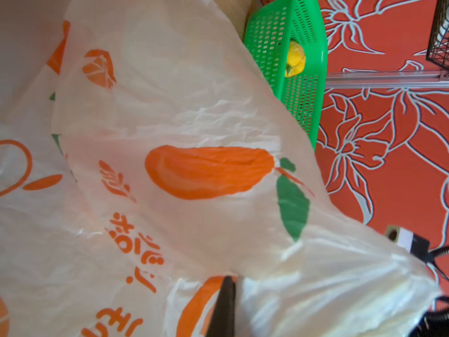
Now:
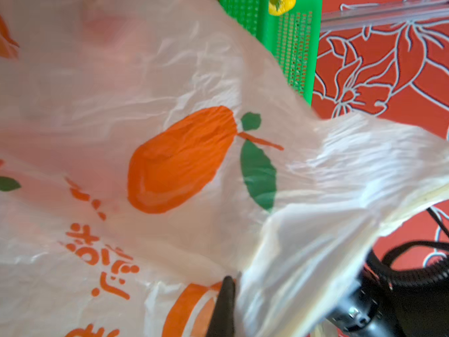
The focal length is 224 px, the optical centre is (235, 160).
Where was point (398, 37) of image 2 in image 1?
[394, 100]
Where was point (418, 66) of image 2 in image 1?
[412, 128]
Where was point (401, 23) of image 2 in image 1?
[396, 89]
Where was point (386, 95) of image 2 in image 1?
[384, 150]
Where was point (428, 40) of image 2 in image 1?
[421, 106]
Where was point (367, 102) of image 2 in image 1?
[366, 155]
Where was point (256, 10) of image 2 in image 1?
[273, 81]
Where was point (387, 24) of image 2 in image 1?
[384, 88]
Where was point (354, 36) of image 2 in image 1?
[354, 95]
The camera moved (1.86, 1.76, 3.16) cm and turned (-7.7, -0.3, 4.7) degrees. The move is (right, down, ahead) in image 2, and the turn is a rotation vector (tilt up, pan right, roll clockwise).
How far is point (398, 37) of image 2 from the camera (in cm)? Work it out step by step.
Same point in image 1: (394, 100)
Lens distortion: small, but non-square pixels can throw off triangulation
Estimated depth ≈ 58.5 cm
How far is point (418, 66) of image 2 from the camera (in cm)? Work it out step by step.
Same point in image 1: (412, 128)
Lens distortion: small, but non-square pixels can throw off triangulation
Estimated depth ≈ 56.7 cm
